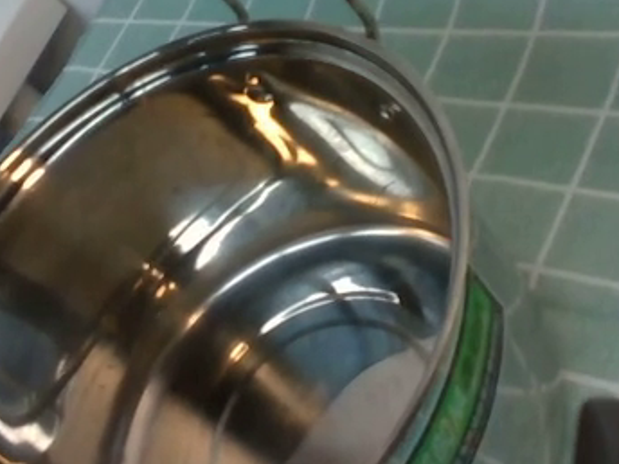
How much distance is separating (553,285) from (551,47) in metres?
0.13

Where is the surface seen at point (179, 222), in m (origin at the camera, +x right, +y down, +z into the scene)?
(-0.057, -0.004, 0.478)

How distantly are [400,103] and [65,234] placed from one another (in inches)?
6.34

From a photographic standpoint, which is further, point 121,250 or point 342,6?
point 342,6

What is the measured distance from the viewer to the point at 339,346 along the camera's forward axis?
0.48 m

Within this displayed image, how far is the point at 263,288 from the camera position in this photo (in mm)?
495

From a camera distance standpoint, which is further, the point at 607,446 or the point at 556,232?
the point at 556,232

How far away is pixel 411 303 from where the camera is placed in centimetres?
46.2

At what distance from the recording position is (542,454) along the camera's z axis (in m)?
0.39

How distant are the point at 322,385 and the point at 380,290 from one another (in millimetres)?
48

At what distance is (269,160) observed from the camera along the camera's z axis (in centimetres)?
46.4

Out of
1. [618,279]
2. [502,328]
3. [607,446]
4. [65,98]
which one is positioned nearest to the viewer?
[607,446]

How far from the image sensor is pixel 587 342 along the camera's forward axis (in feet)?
1.41

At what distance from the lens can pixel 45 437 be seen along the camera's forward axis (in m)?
0.45

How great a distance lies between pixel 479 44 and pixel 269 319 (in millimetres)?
172

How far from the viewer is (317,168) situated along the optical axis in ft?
1.51

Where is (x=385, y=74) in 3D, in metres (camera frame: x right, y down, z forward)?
(0.027, -0.055, 0.375)

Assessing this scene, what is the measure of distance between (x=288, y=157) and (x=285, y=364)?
94 mm

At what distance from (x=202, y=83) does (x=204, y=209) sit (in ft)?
0.22

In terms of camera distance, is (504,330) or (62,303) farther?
(62,303)

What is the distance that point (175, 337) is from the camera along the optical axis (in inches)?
19.46

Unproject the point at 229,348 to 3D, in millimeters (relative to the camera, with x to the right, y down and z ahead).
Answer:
(-36, 53, 497)

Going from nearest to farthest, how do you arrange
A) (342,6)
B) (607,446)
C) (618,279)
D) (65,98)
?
(607,446), (618,279), (342,6), (65,98)
